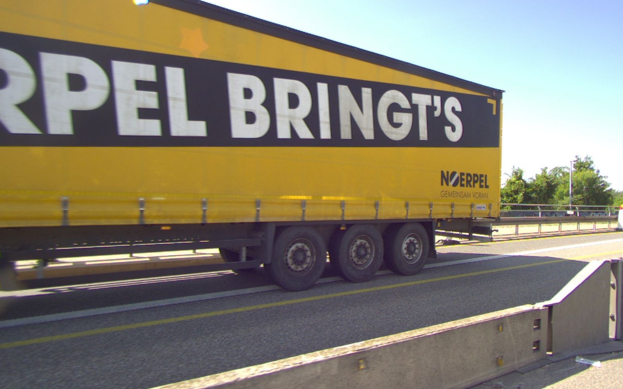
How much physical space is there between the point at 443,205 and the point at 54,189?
6760 millimetres

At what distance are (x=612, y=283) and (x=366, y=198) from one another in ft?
12.2

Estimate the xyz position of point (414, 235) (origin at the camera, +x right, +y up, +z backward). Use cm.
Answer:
(214, -83, -796)

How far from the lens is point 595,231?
18300 mm

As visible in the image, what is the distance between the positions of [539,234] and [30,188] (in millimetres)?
17409

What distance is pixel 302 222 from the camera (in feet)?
21.8

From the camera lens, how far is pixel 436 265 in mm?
8217

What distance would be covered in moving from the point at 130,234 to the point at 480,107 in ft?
25.2

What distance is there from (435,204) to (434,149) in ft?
3.57

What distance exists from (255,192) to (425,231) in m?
3.89

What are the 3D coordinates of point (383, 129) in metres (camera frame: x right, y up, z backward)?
(1.34, 1.15, -7.15)

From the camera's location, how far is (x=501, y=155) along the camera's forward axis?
30.6 feet

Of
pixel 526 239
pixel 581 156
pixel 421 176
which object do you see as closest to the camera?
pixel 421 176

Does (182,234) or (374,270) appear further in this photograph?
(374,270)

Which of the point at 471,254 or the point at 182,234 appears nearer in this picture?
the point at 182,234

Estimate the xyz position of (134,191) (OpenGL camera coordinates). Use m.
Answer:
(-2.17, 0.03, -4.87)

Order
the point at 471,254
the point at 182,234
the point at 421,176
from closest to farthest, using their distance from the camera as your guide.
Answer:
1. the point at 182,234
2. the point at 421,176
3. the point at 471,254

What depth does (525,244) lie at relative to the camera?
42.2 feet

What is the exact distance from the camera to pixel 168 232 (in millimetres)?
5352

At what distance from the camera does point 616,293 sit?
13.9 feet

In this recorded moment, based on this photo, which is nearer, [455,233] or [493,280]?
[493,280]

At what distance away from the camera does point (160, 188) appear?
16.5 ft

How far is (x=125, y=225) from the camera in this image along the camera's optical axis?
503cm
